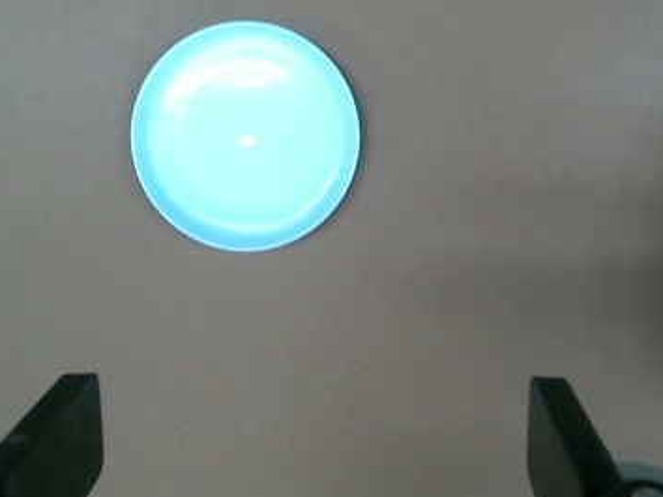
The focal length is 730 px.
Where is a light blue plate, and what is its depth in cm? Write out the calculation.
Position in the image: (244, 134)
Opposite edges: (245, 21), (245, 250)
Span in the image = 250 - 21 = 229 px
Actual span ≈ 18.6 cm
Distance from the camera = focal length · actual span / span in the image = 730 · 18.6 / 229 = 59.3 cm
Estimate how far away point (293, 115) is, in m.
0.599
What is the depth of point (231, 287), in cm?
61.1
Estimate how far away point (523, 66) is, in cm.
60.3
